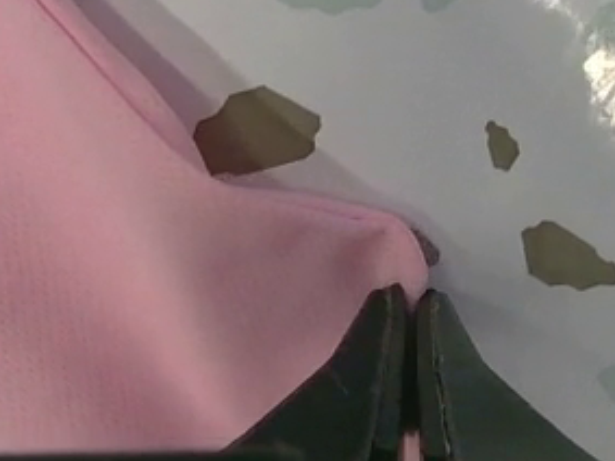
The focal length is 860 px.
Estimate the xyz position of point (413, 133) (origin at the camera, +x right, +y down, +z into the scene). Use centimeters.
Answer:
(1.8, -1.6, 14.2)

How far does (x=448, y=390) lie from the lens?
0.096 metres

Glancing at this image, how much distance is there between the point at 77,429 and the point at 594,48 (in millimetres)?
116

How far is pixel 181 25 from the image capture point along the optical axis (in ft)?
0.458

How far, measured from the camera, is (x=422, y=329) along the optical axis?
4.82 inches

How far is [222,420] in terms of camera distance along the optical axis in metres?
0.162

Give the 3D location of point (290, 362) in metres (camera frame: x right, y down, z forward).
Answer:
(-0.003, 0.024, 0.157)

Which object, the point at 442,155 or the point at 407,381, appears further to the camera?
the point at 442,155

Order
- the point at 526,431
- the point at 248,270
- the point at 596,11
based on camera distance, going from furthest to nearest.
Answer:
1. the point at 248,270
2. the point at 596,11
3. the point at 526,431

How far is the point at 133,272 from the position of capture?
6.04 inches

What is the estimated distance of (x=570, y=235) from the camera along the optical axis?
0.145 meters

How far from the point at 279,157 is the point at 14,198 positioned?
46 millimetres

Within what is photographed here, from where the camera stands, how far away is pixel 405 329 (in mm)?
125

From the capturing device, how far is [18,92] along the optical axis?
14.6 centimetres

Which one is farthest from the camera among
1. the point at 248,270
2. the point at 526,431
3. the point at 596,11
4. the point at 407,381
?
the point at 248,270

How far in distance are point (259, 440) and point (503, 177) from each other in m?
0.075

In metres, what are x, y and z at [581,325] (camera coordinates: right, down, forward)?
(0.050, 0.017, 0.151)

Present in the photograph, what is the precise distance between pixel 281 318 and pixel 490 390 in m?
0.064

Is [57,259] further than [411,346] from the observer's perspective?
Yes

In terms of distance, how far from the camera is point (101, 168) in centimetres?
14.7

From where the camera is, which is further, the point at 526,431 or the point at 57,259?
the point at 57,259

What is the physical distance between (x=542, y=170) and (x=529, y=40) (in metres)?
0.022

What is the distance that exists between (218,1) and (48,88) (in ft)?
0.103
